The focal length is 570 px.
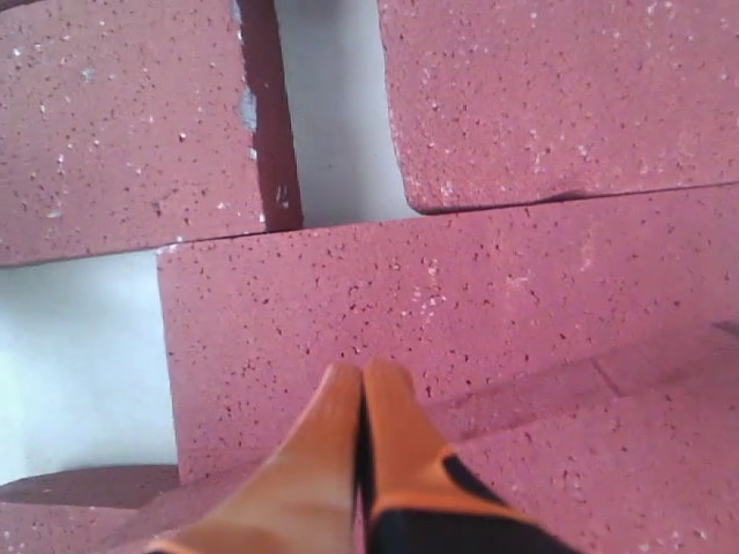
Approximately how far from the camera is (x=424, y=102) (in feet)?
0.75

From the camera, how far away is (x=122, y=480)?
0.31m

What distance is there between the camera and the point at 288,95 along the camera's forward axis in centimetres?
28.7

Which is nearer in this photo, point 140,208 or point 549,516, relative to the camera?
point 549,516

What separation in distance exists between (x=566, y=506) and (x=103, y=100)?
251mm

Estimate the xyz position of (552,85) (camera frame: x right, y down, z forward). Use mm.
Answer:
(70, -63, 216)

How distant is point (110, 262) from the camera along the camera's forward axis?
0.32 m

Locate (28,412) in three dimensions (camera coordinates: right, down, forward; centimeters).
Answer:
(-20.4, 9.6, 34.5)

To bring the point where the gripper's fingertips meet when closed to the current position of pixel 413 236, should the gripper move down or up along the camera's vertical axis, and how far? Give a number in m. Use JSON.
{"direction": "up", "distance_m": 0.038}

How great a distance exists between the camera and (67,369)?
0.34m

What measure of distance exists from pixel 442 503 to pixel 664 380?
0.425ft

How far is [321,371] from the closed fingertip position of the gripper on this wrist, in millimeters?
127

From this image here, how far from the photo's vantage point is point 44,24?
27.1 centimetres

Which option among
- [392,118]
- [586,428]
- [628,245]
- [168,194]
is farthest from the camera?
[168,194]

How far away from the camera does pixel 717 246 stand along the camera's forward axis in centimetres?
20.4

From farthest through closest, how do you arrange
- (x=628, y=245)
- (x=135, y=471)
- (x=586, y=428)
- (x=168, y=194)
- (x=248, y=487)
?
1. (x=135, y=471)
2. (x=168, y=194)
3. (x=628, y=245)
4. (x=586, y=428)
5. (x=248, y=487)

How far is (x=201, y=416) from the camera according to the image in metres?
0.26

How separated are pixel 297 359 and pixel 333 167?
9.8cm

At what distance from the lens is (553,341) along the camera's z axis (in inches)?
8.65

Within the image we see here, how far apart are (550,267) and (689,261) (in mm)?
48

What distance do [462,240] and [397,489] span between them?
0.532ft

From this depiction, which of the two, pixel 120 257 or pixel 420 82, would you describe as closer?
pixel 420 82

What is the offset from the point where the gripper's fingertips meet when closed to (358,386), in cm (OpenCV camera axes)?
(-0.1, -0.8, -1.8)

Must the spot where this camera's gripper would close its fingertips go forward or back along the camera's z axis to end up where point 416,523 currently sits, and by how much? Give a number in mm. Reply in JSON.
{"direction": "back", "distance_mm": 56}

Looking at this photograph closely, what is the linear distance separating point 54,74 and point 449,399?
0.23m

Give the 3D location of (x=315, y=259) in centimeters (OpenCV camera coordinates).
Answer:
(-2.2, 0.3, 24.2)
